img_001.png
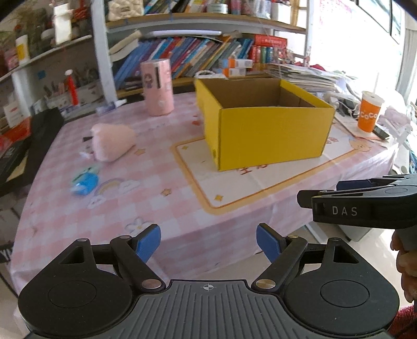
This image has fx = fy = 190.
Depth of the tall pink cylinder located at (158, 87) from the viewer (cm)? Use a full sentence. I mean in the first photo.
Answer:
The tall pink cylinder located at (158, 87) is at a depth of 48.0 cm.
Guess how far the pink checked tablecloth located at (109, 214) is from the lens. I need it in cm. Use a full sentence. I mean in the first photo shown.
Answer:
The estimated depth of the pink checked tablecloth located at (109, 214) from the camera is 27.5 cm.
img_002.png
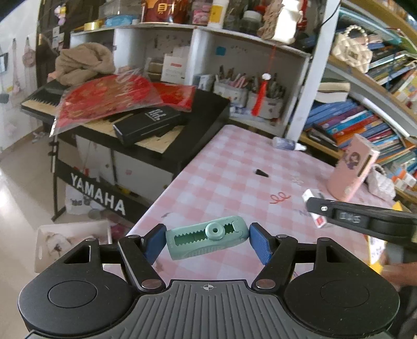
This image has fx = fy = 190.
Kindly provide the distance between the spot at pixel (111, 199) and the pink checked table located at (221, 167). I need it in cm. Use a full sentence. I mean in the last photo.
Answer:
distance from the spot at pixel (111, 199) to the pink checked table located at (221, 167) is roughly 60.9 cm
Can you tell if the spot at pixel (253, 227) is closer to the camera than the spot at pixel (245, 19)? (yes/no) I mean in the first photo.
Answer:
Yes
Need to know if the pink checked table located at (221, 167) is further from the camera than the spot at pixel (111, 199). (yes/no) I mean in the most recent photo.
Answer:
No
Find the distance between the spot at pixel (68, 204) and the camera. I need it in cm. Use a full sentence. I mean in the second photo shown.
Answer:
The picture puts the spot at pixel (68, 204) at a depth of 101.7 cm.
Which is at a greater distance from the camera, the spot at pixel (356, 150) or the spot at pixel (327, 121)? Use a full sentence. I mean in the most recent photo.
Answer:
For the spot at pixel (356, 150) versus the spot at pixel (327, 121), the deeper object is the spot at pixel (327, 121).
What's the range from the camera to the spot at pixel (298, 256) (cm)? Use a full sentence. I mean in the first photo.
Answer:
From where the picture was taken, the spot at pixel (298, 256) is about 7.6 cm away.
